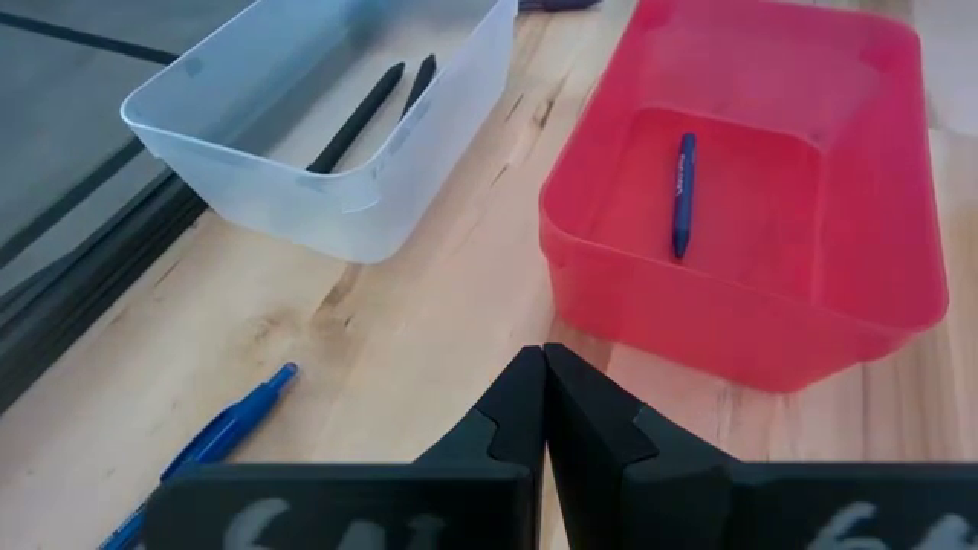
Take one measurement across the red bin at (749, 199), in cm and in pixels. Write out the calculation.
Physical size ≈ 13.5 cm
Edges: (540, 196), (935, 196)
Size in the image = 935 − 540 = 395 px
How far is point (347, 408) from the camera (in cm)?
20.0
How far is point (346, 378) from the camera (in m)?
0.208
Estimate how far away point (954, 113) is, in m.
0.294
